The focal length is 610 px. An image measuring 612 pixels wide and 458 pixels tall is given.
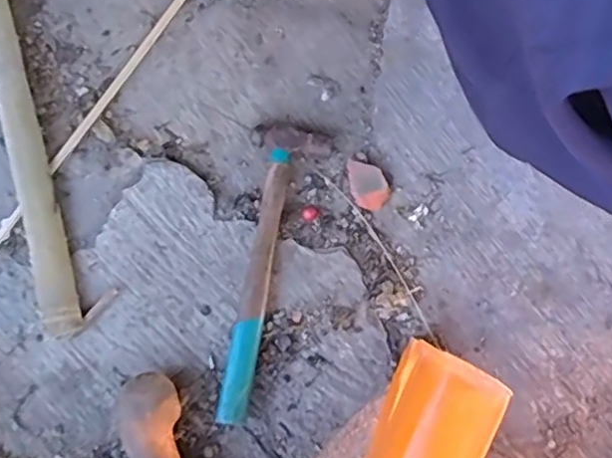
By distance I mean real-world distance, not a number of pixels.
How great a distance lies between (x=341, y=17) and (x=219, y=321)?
1.107 feet

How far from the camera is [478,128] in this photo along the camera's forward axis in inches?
23.31

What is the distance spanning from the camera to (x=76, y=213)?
609 mm

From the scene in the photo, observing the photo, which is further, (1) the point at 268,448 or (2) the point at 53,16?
(2) the point at 53,16

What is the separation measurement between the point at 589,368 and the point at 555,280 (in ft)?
0.273

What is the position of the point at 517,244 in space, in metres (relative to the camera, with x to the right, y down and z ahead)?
(0.199, 0.014, 0.569)

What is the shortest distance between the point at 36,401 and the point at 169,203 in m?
0.223

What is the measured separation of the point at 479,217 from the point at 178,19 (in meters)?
0.374

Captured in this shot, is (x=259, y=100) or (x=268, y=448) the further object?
(x=259, y=100)

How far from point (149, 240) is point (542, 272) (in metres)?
0.374

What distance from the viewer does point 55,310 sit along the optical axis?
0.580m

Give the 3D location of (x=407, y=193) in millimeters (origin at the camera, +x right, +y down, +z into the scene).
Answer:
(100, -35, 602)

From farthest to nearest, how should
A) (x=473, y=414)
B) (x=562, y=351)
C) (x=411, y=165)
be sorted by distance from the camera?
(x=411, y=165) → (x=562, y=351) → (x=473, y=414)

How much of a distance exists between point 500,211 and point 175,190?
31.6 centimetres

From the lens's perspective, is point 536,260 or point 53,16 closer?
point 536,260

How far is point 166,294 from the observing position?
592mm

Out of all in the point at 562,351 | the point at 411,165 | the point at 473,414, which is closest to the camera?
the point at 473,414

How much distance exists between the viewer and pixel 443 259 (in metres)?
0.581

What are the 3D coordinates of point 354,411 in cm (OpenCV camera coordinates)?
(4.5, 16.8, 56.6)

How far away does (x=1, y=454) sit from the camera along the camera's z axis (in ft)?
1.889

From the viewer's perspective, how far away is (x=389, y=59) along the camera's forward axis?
62.8 centimetres

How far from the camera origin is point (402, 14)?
632mm

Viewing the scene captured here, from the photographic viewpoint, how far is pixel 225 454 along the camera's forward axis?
1.848 feet
